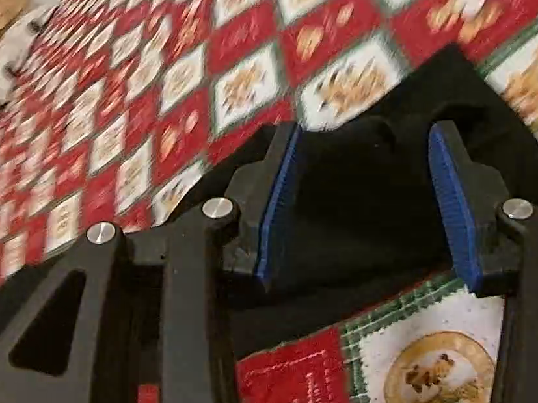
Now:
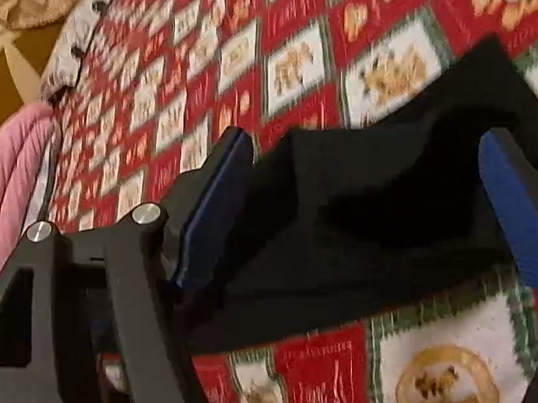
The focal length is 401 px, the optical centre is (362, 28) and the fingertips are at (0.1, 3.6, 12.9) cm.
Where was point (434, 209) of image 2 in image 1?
[410, 199]
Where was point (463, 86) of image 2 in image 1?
[427, 89]
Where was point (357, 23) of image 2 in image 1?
[311, 44]
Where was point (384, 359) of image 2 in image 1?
[365, 359]
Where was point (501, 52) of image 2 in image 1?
[462, 59]
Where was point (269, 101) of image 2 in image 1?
[218, 119]
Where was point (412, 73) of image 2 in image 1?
[372, 84]
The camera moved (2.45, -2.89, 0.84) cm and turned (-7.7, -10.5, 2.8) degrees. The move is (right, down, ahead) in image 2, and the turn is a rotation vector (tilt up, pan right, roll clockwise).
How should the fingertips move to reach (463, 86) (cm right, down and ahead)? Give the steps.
Same point in image 1: (427, 89)
Lens distortion: small
Without the rotation = (427, 89) rotated by (7.7, 10.5, -2.8) degrees = (506, 31)
Parallax in y = 31 - 86 = -55 px
Pixels from centre = 31 - 28 = 3 px
Depth = (focal length * move down - pixels from centre * move ahead) / parallax = (401 * (-2.89) - 3 * 0.84) / (-55) = (-1158.89 - 2.52) / (-55) = -1161.41 / (-55) = 21.1 cm
Right of the camera ~ 5.5 cm
Down from the camera ~ 3.1 cm
From the fingertips = (right, down, depth) - fingertips = (5.5, 3.1, 21.1) - (0.1, 3.6, 12.9) = (5.4, -0.5, 8.2) cm
Between the fingers? no
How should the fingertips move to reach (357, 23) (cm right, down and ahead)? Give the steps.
Same point in image 1: (311, 44)
Lens distortion: small
Without the rotation = (311, 44) rotated by (7.7, 10.5, -2.8) degrees = (384, -9)
Parallax in y = -9 - 23 = -32 px
Pixels from centre = -9 - 28 = -37 px
Depth = (focal length * move down - pixels from centre * move ahead) / parallax = (401 * (-2.89) - (-37) * 0.84) / (-32) = (-1158.89 - (-31.08)) / (-32) = -1127.81 / (-32) = 35.2 cm
Right of the camera = (x - centre x) * depth / focal length = (357 - 362) * 35.2 / 401 = -0.4 cm
Down from the camera = (y - centre y) * depth / focal length = (23 - 28) * 35.2 / 401 = -0.4 cm
From the fingertips = (right, down, depth) - fingertips = (-0.4, -0.4, 35.2) - (0.1, 3.6, 12.9) = (-0.5, -4.0, 22.3) cm
Between the fingers? no
